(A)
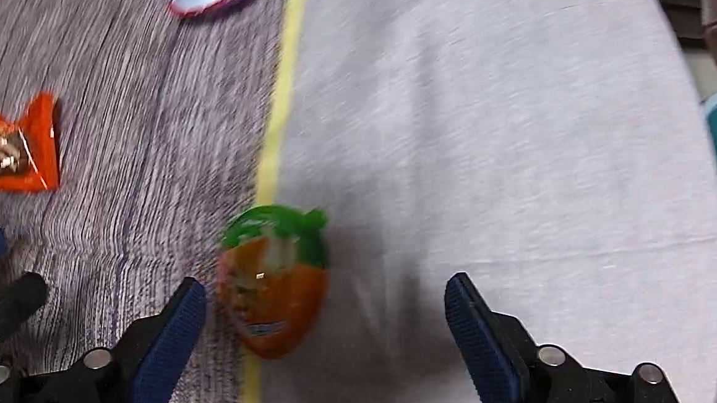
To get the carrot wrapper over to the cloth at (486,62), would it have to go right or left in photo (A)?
right
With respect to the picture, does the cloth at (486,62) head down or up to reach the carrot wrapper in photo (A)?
down
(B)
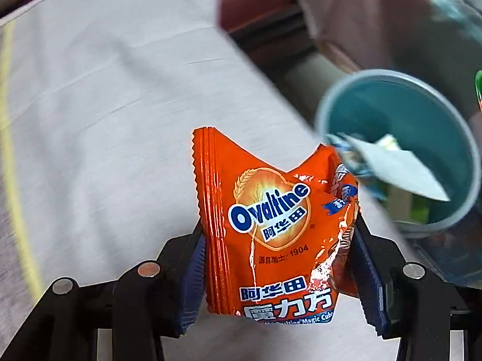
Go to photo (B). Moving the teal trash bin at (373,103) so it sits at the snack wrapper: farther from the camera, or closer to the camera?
closer
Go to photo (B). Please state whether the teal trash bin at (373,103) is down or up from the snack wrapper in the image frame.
up
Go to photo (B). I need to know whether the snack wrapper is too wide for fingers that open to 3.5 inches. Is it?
no
